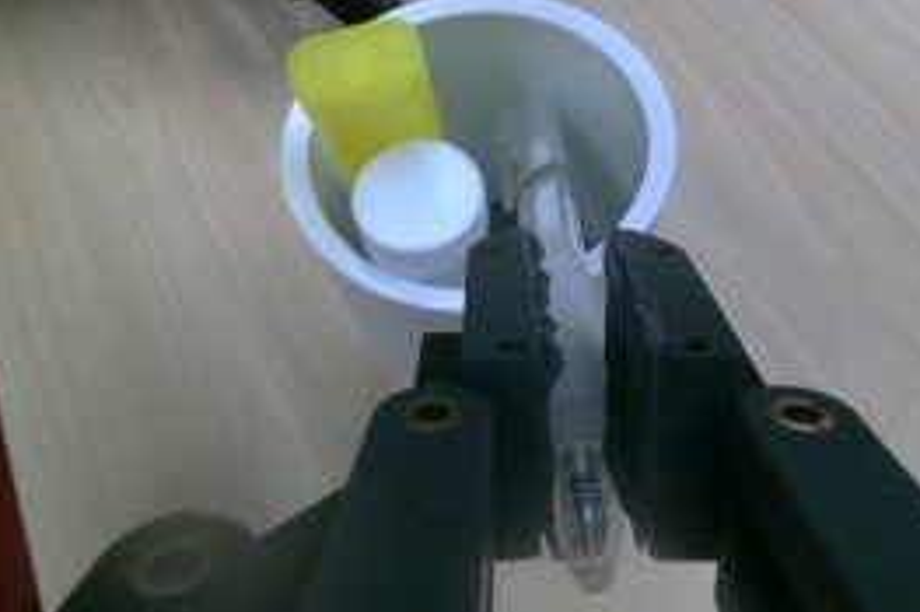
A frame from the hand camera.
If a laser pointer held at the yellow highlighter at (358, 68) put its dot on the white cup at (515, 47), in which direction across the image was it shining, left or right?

right

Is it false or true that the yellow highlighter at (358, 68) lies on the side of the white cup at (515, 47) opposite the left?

false

